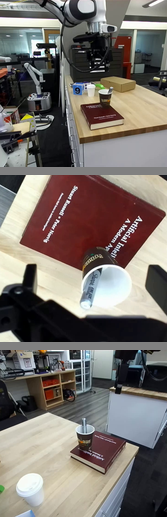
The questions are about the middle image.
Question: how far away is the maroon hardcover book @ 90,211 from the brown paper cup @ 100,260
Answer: My estimate is 4.1 in.

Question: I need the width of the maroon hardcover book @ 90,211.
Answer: About 9.5 in across.

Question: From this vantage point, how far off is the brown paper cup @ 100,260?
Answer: The brown paper cup @ 100,260 sits about 14.6 in away.

